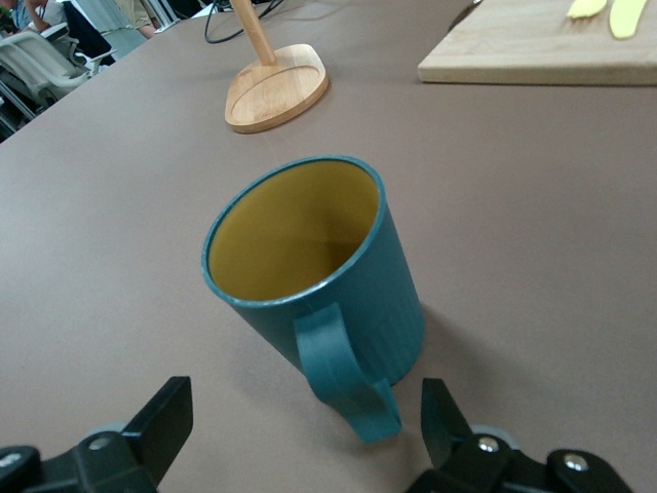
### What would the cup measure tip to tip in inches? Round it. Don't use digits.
five inches

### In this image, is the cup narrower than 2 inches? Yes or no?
no

